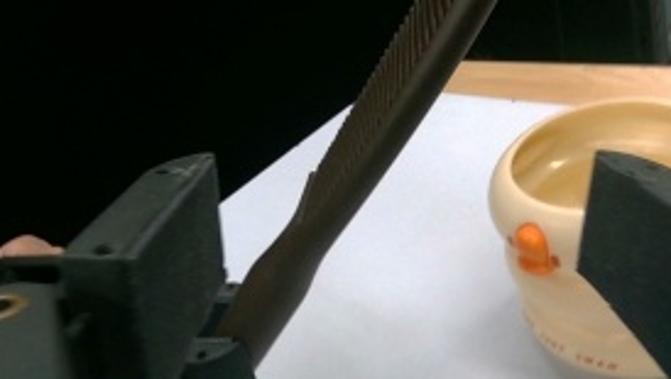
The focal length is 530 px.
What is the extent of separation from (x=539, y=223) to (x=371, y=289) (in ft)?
0.56

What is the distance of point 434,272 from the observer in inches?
13.48

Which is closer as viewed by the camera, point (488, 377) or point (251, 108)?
point (488, 377)

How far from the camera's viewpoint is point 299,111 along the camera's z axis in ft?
4.60

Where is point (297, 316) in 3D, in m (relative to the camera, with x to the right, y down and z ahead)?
(-0.025, 0.087, 0.363)

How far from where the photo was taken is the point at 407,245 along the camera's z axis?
37.4 centimetres

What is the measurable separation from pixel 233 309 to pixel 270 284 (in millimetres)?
19

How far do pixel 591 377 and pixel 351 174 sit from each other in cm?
18.4

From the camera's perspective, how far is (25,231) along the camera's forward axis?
1.15m

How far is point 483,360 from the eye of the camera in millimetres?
274

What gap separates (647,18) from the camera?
142.3cm

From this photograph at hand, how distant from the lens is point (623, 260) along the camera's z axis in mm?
93

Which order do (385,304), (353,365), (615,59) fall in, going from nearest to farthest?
(353,365) < (385,304) < (615,59)

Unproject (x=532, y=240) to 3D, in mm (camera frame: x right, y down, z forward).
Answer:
(77, 20, 204)

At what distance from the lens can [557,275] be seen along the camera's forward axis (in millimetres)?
210

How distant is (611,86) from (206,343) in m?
0.43

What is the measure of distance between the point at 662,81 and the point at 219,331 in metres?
0.43

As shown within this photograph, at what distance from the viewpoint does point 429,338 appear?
0.30 meters

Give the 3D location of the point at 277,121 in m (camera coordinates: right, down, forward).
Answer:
(-0.145, -0.176, 1.379)

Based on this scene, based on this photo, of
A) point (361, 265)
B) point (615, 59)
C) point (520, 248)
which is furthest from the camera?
point (615, 59)

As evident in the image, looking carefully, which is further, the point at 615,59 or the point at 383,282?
the point at 615,59

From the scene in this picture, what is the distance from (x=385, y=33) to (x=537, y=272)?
1337 mm

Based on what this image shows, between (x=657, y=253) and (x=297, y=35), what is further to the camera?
(x=297, y=35)
